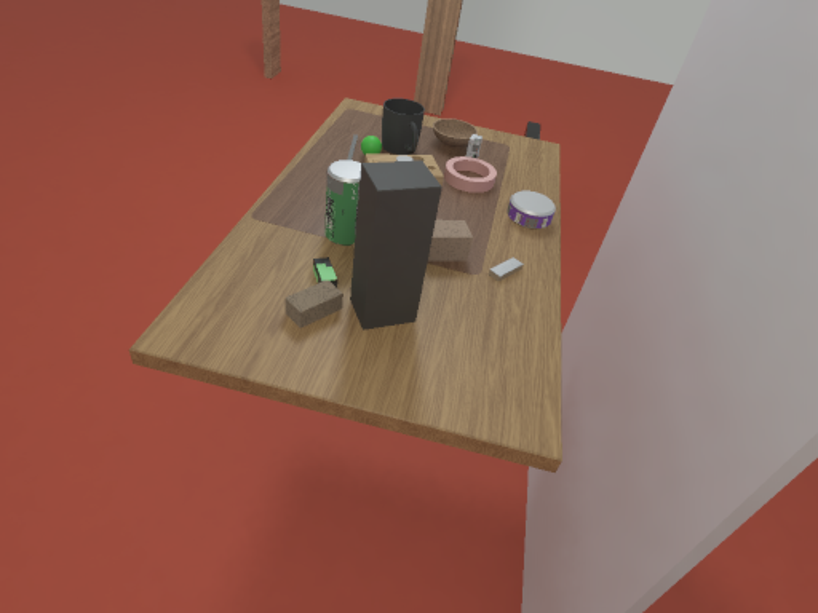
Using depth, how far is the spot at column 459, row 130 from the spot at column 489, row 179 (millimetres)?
Approx. 236 mm
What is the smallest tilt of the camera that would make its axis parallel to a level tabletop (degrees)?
Approx. 41°
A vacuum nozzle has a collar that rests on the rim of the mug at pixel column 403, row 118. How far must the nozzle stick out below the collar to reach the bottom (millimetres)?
Approx. 86 mm
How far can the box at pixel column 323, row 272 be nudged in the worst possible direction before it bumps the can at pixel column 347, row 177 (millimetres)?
Approx. 62 mm
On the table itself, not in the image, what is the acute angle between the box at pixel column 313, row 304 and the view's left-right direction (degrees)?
Approx. 42°
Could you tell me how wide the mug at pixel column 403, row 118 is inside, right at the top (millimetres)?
Approx. 80 mm
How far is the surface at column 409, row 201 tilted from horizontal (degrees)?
Approx. 90°
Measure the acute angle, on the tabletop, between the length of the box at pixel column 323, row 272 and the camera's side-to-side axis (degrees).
Approx. 70°
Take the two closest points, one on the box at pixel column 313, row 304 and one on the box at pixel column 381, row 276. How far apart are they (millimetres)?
Approx. 16 mm
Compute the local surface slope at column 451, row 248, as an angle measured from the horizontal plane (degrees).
Approx. 90°
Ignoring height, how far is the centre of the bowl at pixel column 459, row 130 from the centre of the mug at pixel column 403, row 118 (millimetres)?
Approx. 132 mm
